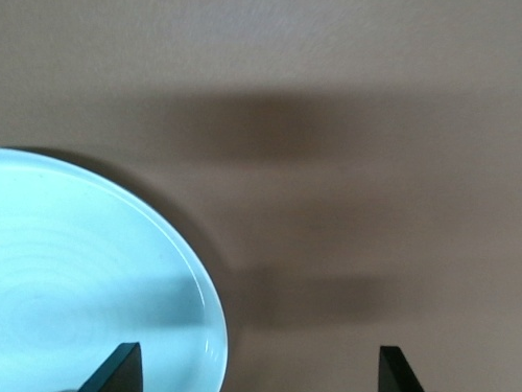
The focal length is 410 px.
Getting the fingertips onto the plate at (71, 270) requires moving 3.7 inches to the left, 1.0 inches up and 1.3 inches forward.
